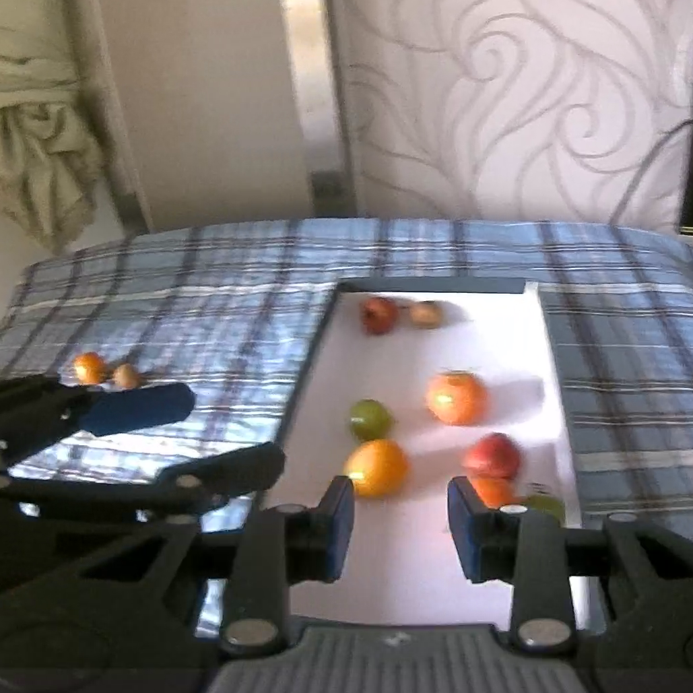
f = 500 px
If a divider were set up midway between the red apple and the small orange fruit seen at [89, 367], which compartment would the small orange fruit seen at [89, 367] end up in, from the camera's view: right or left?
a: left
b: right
a
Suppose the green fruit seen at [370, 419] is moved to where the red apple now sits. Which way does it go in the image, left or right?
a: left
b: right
b
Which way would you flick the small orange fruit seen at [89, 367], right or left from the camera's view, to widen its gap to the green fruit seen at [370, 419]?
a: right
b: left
b
